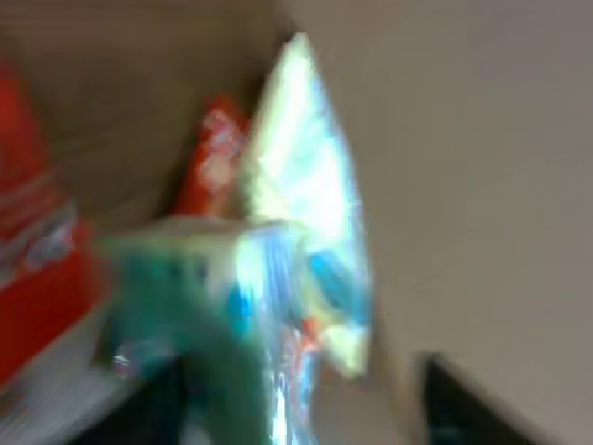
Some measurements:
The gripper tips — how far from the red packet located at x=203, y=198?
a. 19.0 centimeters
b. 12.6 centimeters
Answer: b. 12.6 centimeters
